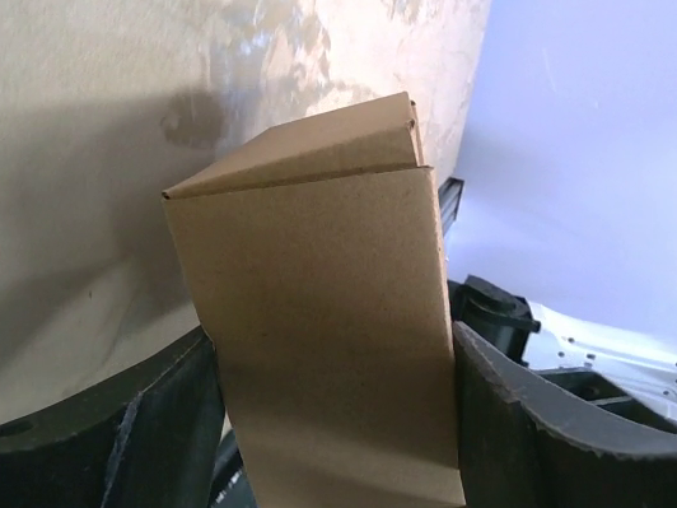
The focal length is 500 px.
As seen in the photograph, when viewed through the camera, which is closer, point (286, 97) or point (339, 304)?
point (339, 304)

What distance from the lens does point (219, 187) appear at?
0.369 ft

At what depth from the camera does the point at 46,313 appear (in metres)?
0.151

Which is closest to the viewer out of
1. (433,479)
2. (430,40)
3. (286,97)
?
(433,479)

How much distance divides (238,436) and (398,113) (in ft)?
0.315

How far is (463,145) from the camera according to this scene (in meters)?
0.769

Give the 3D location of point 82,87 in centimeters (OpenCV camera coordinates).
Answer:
(-7.1, -4.6, 13.8)

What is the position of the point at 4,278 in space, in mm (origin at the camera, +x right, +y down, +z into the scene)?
(-89, 6, 136)

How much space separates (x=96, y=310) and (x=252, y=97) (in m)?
0.106

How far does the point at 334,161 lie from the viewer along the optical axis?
106 millimetres

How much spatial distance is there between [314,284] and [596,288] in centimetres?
78.0

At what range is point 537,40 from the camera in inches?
26.10

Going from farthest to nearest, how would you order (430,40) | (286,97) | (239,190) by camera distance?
(430,40) > (286,97) > (239,190)

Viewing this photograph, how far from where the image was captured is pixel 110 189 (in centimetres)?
15.9

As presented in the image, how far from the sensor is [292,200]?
4.30 inches

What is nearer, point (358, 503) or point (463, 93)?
point (358, 503)

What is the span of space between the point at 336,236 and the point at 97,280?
0.096 m

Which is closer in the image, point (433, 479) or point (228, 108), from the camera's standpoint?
point (433, 479)

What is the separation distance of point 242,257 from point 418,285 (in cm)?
4.1

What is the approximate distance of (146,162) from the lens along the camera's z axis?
0.556 feet

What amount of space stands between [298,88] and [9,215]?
15.0 centimetres

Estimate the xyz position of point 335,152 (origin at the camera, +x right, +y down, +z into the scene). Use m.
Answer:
(-0.001, -0.022, 0.106)

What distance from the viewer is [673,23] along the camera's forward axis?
0.591m
